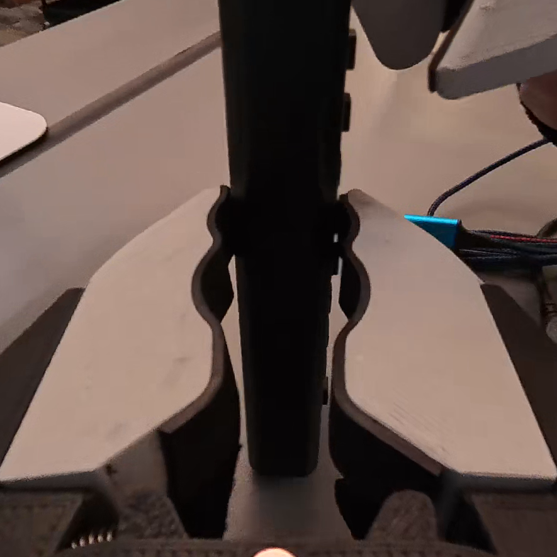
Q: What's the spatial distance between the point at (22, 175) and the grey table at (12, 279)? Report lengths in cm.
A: 9.3 centimetres
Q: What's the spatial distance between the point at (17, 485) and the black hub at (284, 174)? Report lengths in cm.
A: 7.0 centimetres
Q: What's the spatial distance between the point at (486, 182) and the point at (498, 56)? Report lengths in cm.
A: 24.4 centimetres
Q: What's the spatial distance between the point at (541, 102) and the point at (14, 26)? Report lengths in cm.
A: 288.2 centimetres
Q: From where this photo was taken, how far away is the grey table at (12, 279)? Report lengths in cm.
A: 25.1 centimetres
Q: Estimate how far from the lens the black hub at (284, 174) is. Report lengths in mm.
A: 106 millimetres
